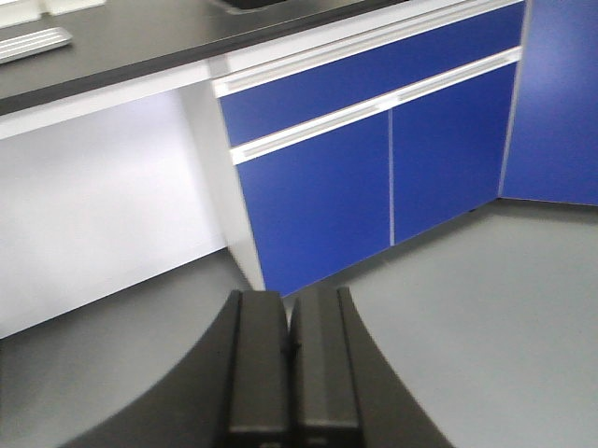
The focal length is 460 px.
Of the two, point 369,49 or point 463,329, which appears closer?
point 369,49

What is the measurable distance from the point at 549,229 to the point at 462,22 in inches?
25.57

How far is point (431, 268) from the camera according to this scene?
1237 mm

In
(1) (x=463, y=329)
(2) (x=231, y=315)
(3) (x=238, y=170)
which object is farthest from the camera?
(1) (x=463, y=329)

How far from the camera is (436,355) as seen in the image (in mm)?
1038

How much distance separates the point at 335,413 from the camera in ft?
0.243

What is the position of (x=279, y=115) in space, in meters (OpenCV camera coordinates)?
(-0.018, -0.171, 0.897)

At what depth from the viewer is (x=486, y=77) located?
3.593 feet

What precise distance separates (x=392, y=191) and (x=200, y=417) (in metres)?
1.109

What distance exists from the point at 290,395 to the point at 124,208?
1.214m

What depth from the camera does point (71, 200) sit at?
114.1 centimetres

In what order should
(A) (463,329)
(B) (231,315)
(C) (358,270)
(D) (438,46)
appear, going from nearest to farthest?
(B) (231,315) < (D) (438,46) < (A) (463,329) < (C) (358,270)

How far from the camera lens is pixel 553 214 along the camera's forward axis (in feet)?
4.367

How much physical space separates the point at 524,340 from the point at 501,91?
1.933 ft

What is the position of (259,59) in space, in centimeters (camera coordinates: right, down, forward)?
(-5.3, -25.9, 83.1)

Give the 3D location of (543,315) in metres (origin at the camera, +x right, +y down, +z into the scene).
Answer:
(0.587, 0.259, 1.072)

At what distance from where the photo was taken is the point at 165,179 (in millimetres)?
1225

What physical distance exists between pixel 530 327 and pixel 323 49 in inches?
30.26

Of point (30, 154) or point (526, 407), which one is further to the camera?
point (30, 154)

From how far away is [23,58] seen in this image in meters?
0.821

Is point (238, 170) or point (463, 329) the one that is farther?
point (463, 329)

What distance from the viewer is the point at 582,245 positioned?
1.222 meters

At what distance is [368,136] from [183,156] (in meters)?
0.494
